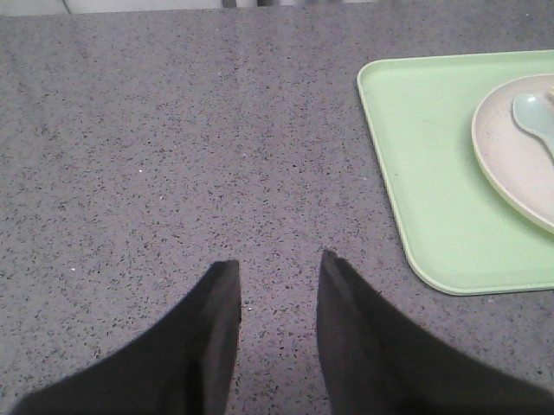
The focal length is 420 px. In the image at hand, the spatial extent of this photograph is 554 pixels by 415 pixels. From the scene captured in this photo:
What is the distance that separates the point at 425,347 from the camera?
0.074 metres

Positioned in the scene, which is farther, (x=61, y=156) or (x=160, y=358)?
(x=61, y=156)

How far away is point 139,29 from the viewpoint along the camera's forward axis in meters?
0.520

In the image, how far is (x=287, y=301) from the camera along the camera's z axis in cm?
30.6

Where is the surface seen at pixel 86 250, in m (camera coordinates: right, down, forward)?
(-0.149, 0.049, 0.335)

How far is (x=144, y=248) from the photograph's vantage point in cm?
33.4

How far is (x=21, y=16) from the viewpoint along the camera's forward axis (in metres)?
0.541

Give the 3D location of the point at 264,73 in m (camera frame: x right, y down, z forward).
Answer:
(-0.015, -0.127, 0.466)

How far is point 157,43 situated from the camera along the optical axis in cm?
50.2

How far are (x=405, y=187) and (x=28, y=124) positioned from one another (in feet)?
1.197

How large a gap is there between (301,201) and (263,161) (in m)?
0.056

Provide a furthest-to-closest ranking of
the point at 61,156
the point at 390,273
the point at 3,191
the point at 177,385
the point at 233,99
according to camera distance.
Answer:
the point at 233,99
the point at 61,156
the point at 3,191
the point at 390,273
the point at 177,385

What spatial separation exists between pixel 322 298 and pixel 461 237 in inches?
9.97

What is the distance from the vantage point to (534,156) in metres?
0.378

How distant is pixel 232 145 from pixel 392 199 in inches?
6.11

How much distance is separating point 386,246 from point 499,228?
0.091 m

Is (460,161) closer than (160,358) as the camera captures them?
No

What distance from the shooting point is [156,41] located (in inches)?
19.86

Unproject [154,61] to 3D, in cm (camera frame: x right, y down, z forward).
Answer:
(-13.9, -14.3, 48.1)

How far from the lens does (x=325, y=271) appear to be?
0.376 ft

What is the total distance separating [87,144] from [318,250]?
242 millimetres

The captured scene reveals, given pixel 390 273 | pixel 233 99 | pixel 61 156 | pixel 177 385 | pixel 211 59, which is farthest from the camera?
pixel 211 59

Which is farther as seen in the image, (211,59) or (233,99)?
(211,59)
